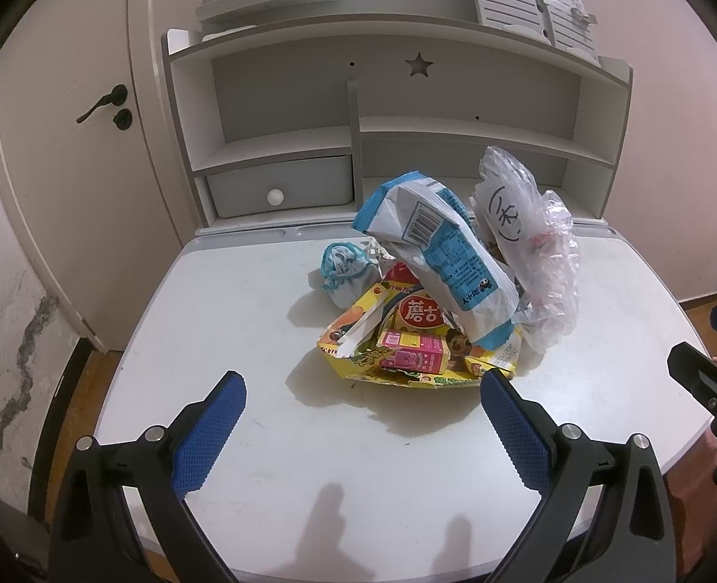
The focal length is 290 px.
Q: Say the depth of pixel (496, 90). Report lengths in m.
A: Roughly 0.402 meters.
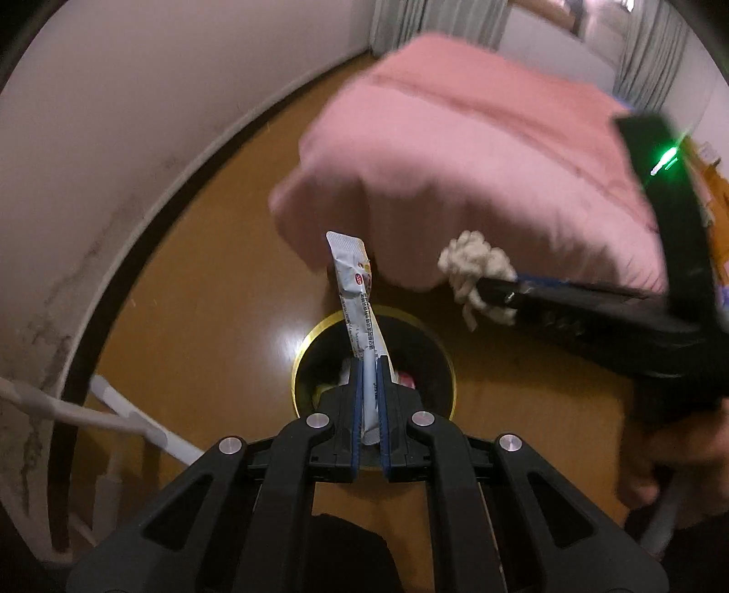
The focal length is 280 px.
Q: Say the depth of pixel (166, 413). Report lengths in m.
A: Roughly 0.526 meters.
